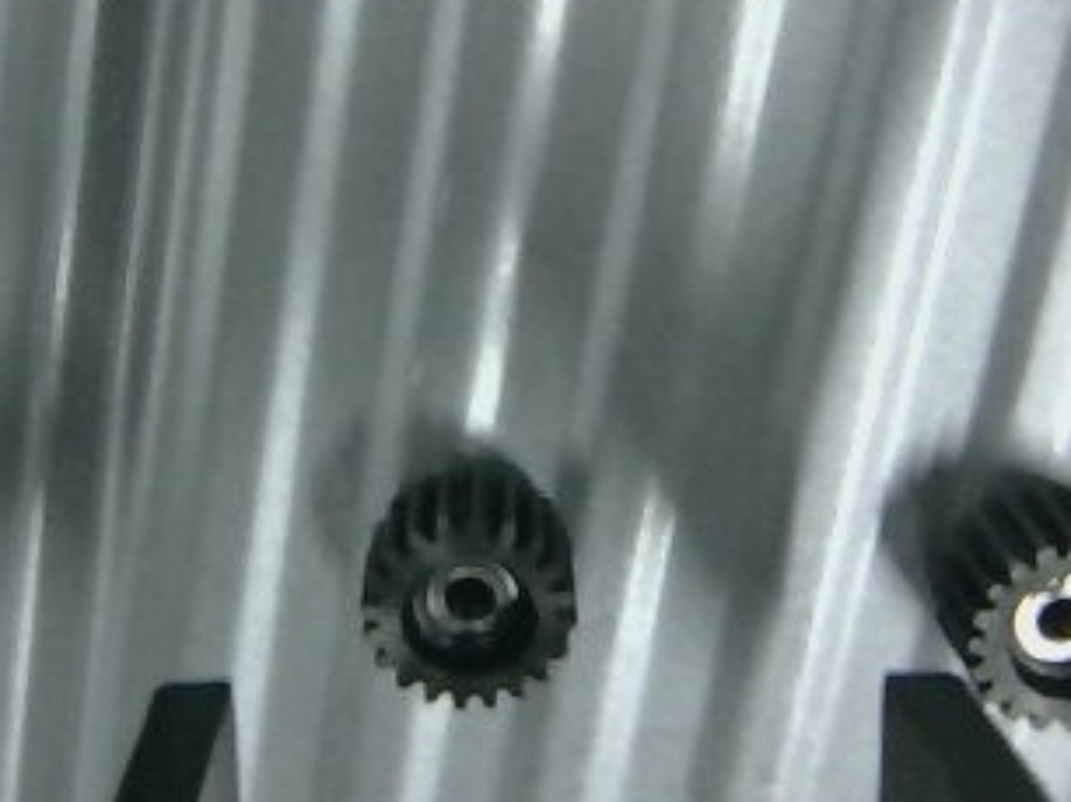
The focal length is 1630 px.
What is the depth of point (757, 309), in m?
0.162
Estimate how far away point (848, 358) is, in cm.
16.2
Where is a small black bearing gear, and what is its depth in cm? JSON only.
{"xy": [470, 565], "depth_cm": 15.9}
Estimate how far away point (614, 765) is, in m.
0.174
